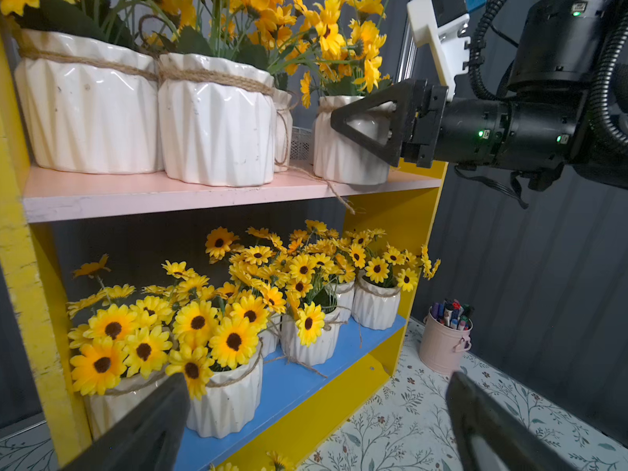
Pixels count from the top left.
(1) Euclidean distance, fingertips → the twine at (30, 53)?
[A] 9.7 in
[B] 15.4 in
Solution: A
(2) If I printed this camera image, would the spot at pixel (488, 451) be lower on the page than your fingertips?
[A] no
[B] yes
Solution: B
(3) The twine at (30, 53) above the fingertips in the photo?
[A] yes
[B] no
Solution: A
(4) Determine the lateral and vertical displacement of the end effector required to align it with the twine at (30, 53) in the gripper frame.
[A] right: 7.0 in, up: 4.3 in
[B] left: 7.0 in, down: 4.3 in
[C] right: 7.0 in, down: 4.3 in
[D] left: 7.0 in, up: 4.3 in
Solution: D
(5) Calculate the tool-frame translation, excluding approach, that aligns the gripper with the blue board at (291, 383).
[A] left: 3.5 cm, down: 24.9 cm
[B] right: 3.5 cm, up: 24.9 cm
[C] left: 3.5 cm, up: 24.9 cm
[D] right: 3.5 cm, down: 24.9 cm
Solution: A
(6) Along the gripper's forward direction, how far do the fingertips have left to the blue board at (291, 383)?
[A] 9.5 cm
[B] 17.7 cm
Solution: B
